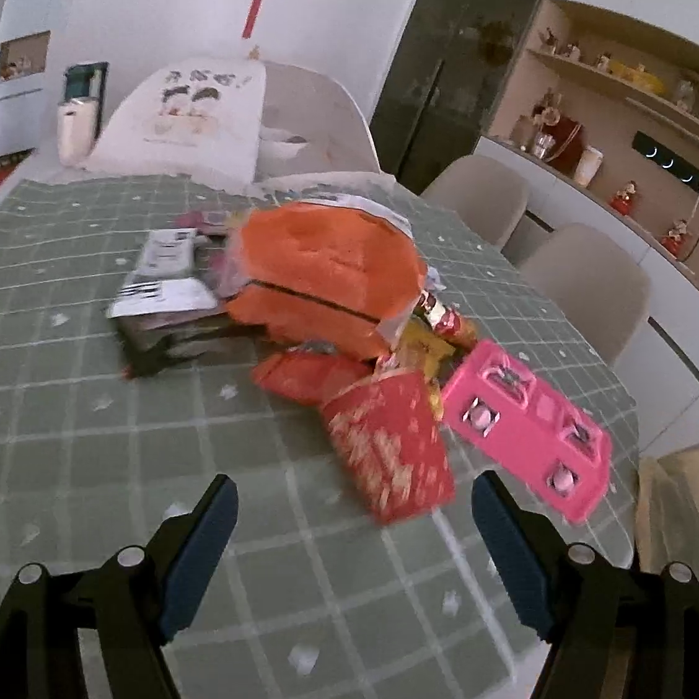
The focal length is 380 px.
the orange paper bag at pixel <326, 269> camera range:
27 centimetres
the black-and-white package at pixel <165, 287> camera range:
25 centimetres
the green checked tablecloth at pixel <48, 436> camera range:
18 centimetres
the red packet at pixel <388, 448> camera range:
20 centimetres
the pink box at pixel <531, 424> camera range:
28 centimetres
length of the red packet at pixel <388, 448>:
8 centimetres
